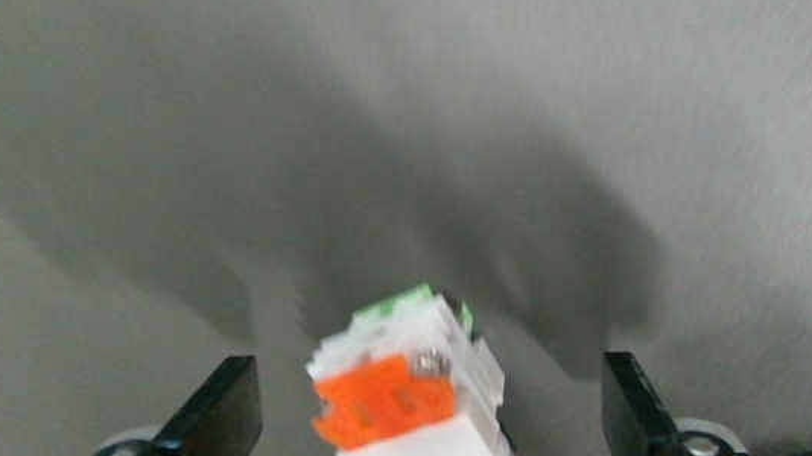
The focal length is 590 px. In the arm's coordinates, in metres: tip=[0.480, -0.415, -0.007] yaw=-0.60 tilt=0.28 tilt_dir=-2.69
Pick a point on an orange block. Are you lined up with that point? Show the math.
Orange block: pixel (411, 409)
Where the gripper would land: (433, 393)
Gap right in the picture ≈ 0.002 m
Gap up in the picture ≈ 0.021 m (measured in the arm's xy plane; from this camera angle, the point appears below the landing spot)
Picture right, in the arm's axes = (cos(yaw), sin(yaw)) = (cos(-0.60), sin(-0.60)) = (0.825, -0.565)
Picture up, in the arm's axes = (-sin(yaw), cos(yaw)) = (0.565, 0.825)
Move = gap right × picture right + gap up × picture up = 0.002 × (0.825, -0.565) + 0.021 × (0.565, 0.825) = (0.014, 0.016) m
New position = tip + move = (0.480, -0.415) + (0.014, 0.016) = (0.494, -0.399) m
Distance to move = √(0.014² + 0.016²) = 0.021 m
Lined up (within 0.02 m)? 0.021 ≥ 0.02, so no
